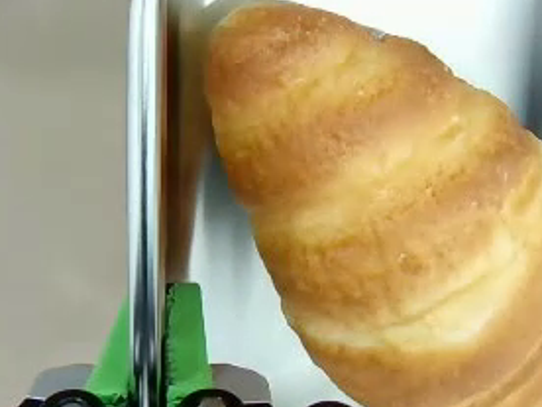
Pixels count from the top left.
The distance from the camera to the point at 142,335 is 13.2 centimeters.
The point at 61,4 has a depth from the camera of 31.6 centimeters.
The distance from the camera to the point at 65,71 comes out to 32.6 centimeters.
The difference in camera distance, the point at 34,219 minus the point at 175,343, is 21.5 centimeters.
Looking at the point at 195,384 and the point at 95,195, the camera sits closer to the point at 195,384.
Going straight from the point at 195,384 to the point at 142,335 covers 1.8 centimeters.
The 3D distance between the point at 61,4 and the point at 95,195 comes to 9.6 centimeters.
